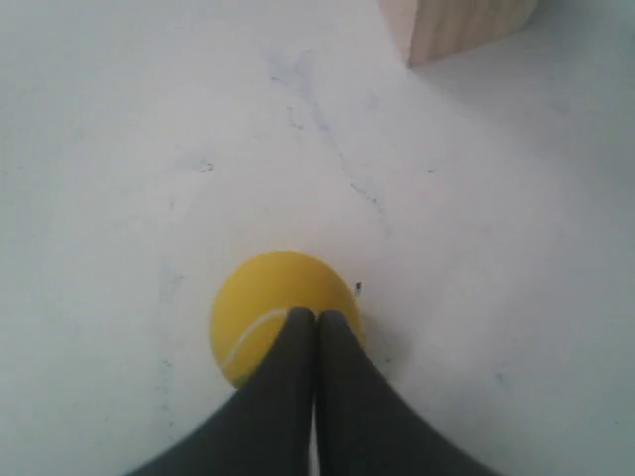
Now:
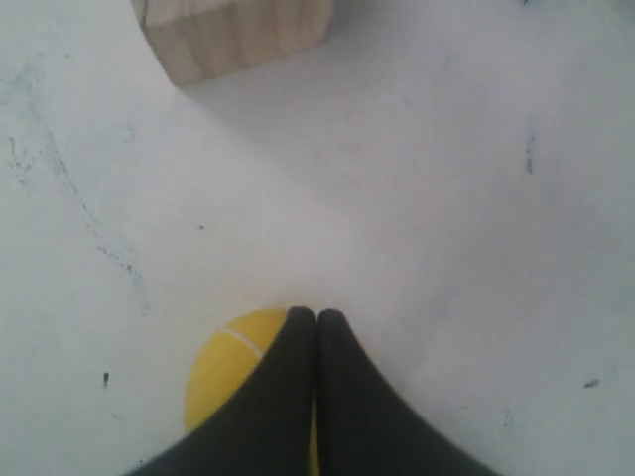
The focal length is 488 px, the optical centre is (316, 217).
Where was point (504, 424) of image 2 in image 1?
out of view
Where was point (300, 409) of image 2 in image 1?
on the gripper
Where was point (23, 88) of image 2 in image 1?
[299, 73]
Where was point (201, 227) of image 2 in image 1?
[427, 170]
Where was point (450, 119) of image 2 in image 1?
out of view
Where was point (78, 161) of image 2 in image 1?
[336, 122]
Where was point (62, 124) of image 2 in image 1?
[325, 96]
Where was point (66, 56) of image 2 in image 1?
[329, 49]
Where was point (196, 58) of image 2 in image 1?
[436, 31]
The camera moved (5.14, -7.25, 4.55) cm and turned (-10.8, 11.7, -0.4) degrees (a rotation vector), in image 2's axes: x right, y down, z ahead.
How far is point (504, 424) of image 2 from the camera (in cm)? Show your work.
Same point in image 1: out of view, so can't triangulate
Depth ≈ 21.4 cm
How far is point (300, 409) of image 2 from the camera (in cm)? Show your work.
Same point in image 1: it moves with the camera, so can't triangulate
Depth ≈ 7.6 cm
